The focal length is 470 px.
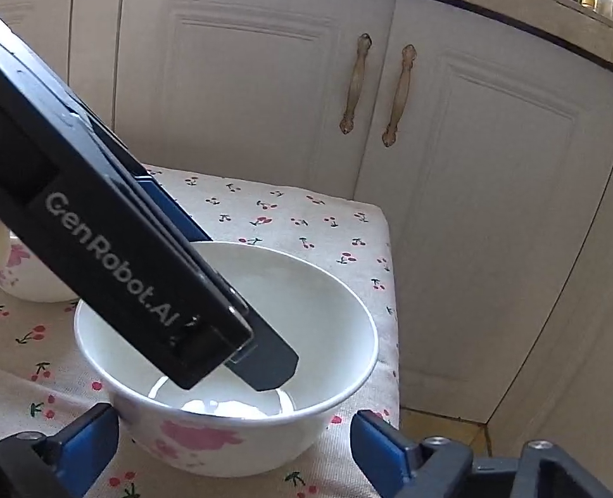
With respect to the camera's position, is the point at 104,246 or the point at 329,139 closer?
the point at 104,246

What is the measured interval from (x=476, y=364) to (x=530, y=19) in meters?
0.57

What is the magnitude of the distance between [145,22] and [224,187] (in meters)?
0.37

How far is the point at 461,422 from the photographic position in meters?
0.86

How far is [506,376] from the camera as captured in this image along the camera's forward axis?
0.79 meters

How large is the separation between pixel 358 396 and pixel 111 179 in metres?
0.17

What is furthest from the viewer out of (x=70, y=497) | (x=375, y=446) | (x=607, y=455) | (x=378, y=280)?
(x=607, y=455)

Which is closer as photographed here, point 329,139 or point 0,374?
point 0,374

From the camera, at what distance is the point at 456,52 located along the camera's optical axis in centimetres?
57.4

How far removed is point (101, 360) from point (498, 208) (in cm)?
63.4

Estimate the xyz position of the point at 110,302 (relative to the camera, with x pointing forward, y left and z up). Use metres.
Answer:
(0.079, 0.035, -0.009)

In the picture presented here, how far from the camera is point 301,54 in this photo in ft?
2.00

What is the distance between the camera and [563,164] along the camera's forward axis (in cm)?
61.7

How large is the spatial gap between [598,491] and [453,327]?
73.1 centimetres

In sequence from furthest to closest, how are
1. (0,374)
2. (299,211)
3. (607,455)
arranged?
1. (607,455)
2. (299,211)
3. (0,374)

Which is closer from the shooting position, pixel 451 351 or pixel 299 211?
pixel 299 211

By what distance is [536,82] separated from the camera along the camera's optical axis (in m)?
0.57

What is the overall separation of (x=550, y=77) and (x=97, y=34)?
655mm

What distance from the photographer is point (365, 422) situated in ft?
0.41

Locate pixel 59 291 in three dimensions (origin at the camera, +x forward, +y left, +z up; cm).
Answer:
(21.6, 12.5, -1.9)

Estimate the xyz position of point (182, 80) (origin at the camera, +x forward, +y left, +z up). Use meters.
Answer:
(0.640, 0.171, 0.249)

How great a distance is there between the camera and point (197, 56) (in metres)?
0.62

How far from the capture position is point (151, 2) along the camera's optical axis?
59.0 cm
